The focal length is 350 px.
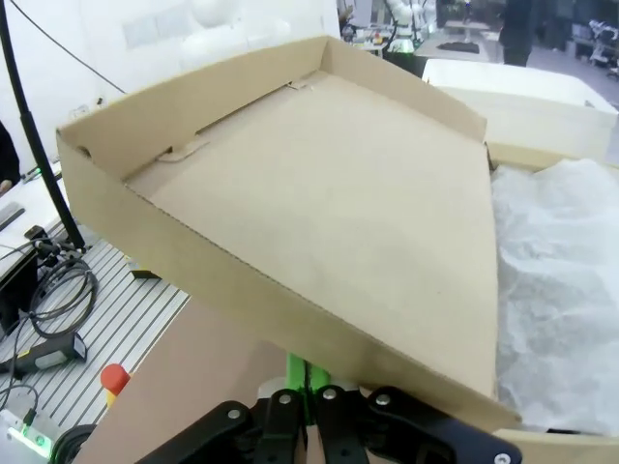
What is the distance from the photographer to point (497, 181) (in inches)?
13.04

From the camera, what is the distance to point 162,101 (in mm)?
149

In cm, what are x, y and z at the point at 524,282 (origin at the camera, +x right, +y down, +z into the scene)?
(16.1, 3.0, 22.7)

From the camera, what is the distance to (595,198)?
25.3 centimetres

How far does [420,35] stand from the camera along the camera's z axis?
8.448 feet

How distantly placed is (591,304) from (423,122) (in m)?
0.24

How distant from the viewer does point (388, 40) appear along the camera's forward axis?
241.3 centimetres

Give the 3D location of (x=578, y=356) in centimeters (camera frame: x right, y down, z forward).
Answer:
(15.5, 6.5, 15.2)

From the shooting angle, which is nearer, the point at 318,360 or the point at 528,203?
the point at 318,360

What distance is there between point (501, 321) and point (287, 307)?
19.3cm

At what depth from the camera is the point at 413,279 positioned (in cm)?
16.4

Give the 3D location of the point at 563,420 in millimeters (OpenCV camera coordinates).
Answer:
(128, 89, 127)

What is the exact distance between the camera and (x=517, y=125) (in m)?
0.47

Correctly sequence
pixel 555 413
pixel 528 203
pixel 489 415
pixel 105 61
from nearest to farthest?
pixel 489 415 < pixel 555 413 < pixel 528 203 < pixel 105 61

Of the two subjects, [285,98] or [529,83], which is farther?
[529,83]

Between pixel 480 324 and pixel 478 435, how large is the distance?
0.308 ft

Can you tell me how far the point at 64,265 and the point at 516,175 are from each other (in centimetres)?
93.9

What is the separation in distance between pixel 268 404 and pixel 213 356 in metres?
0.26

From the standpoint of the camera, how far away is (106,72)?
1.88 m

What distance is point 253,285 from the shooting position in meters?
0.10

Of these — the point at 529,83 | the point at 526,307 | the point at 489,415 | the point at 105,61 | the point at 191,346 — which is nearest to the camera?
the point at 489,415

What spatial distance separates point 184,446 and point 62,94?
2451 millimetres

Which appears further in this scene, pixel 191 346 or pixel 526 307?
pixel 191 346
